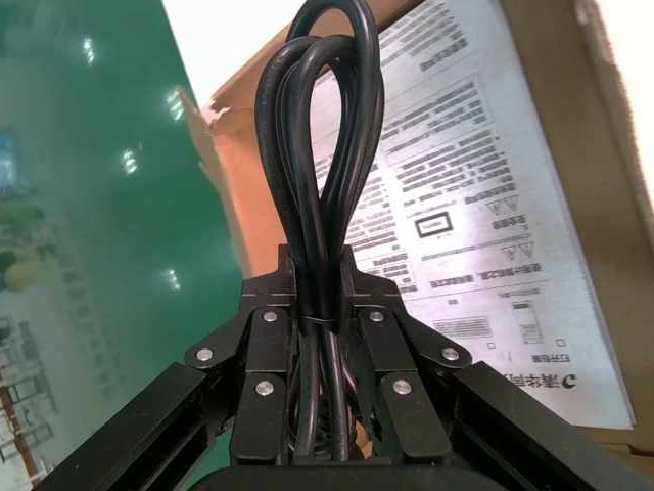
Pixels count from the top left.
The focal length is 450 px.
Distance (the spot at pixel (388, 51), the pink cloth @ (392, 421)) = can't see any pink cloth
the spot at pixel (439, 194) camera depth = 0.24 m
the printed leaflet @ (470, 224) depth from viewpoint = 0.23 m
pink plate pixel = pink plate not found
